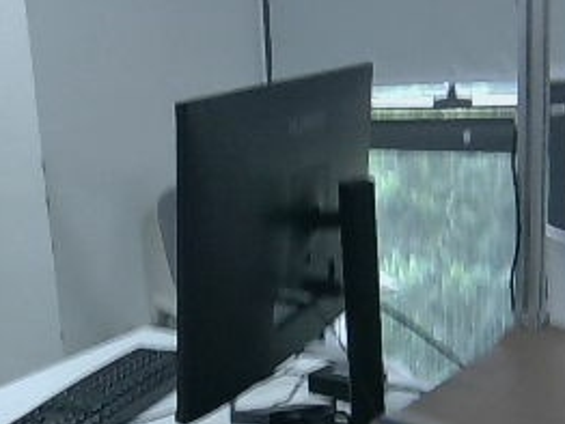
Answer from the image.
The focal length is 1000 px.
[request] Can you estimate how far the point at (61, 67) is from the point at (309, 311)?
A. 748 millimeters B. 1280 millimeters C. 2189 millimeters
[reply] B. 1280 millimeters
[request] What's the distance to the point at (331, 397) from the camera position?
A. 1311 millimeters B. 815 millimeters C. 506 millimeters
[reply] A. 1311 millimeters
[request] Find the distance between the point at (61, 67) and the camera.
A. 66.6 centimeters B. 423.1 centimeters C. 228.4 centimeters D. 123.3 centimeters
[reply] C. 228.4 centimeters
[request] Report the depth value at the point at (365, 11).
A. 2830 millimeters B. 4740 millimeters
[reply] A. 2830 millimeters
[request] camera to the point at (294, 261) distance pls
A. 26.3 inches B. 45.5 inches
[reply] B. 45.5 inches
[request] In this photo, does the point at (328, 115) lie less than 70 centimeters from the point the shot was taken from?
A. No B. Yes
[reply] A. No
